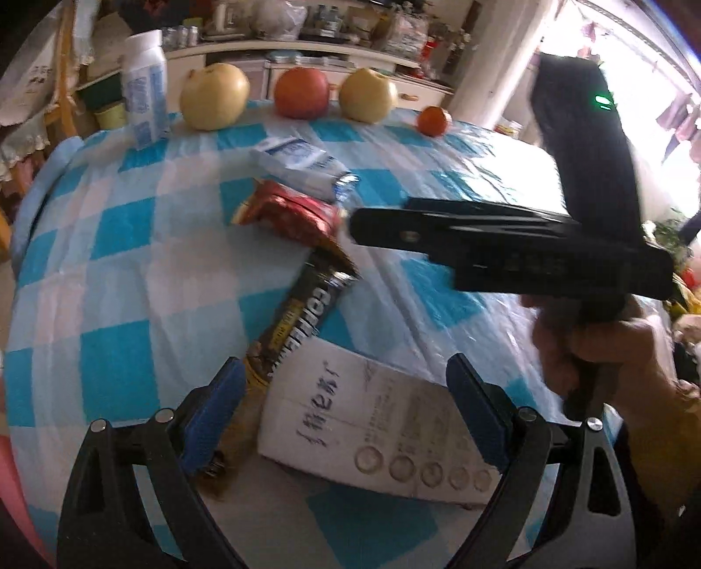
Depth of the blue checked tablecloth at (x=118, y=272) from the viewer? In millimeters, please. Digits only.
128
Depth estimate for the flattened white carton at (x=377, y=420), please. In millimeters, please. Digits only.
99
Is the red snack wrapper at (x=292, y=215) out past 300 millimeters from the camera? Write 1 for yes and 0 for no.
0
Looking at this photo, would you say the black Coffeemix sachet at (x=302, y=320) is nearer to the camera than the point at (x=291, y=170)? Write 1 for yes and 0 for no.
1
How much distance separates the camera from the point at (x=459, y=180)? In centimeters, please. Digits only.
28.4
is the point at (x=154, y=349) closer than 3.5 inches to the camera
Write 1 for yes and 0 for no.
0
